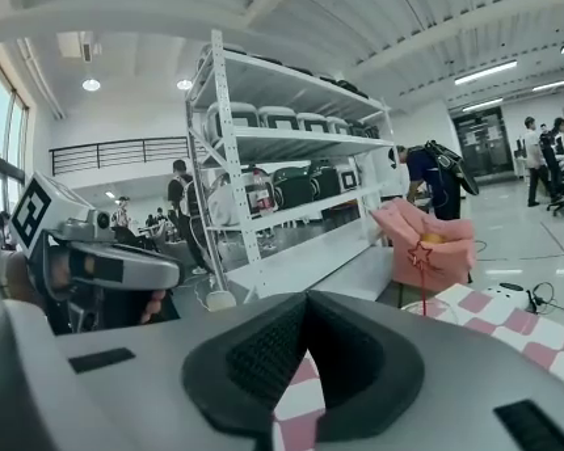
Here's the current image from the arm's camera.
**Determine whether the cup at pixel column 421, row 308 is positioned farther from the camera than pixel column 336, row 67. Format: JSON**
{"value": false}

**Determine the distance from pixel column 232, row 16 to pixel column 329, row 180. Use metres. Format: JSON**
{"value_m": 1.836}

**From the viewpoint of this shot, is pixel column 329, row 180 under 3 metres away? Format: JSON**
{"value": true}

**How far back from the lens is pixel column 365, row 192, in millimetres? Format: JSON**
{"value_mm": 1459}

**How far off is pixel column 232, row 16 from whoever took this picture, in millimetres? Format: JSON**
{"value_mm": 1248}

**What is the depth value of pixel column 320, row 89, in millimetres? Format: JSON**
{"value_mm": 1256}

